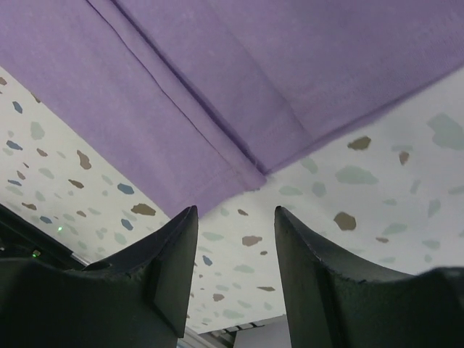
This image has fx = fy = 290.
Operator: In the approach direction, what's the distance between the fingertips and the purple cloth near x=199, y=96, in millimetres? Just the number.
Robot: 67
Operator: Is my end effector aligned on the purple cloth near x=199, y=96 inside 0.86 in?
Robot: No
